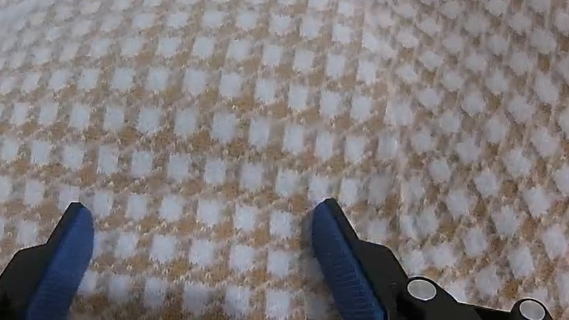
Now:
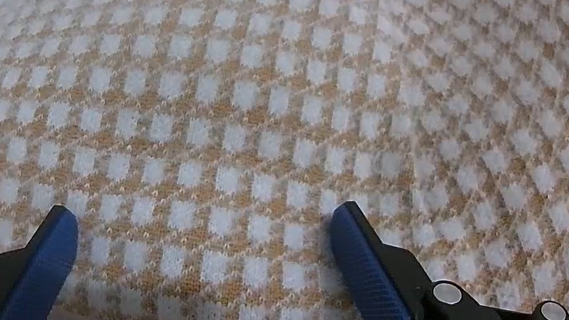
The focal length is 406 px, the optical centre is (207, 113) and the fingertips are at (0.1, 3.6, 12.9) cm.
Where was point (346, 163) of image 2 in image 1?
[331, 191]
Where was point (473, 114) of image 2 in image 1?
[464, 133]
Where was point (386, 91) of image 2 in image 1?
[372, 113]
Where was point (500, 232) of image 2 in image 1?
[491, 259]
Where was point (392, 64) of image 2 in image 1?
[378, 84]
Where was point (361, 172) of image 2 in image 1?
[347, 199]
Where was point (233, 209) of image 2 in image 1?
[214, 240]
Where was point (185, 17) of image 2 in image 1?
[162, 47]
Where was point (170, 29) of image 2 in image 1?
[147, 61]
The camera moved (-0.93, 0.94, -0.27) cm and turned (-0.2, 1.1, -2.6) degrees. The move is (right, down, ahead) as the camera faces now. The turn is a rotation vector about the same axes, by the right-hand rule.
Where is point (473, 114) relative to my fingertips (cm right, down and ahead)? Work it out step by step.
Match in image 1: (464, 133)
Lens distortion: too large to triangulate
Depth by eye ≈ 11.3 cm
Right of the camera ≈ 8.8 cm
Down from the camera ≈ 0.0 cm
From the fingertips = (right, down, depth) - fingertips = (8.8, 0.0, 11.3) - (0.1, 3.6, 12.9) = (8.7, -3.6, -1.6) cm
Between the fingers? no
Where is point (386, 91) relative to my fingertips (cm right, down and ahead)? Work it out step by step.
Match in image 1: (372, 113)
Lens distortion: too large to triangulate
Depth by eye ≈ 12.7 cm
Right of the camera ≈ 6.0 cm
Down from the camera ≈ -0.8 cm
From the fingertips = (right, down, depth) - fingertips = (6.0, -0.8, 12.7) - (0.1, 3.6, 12.9) = (5.9, -4.4, -0.2) cm
Between the fingers? no
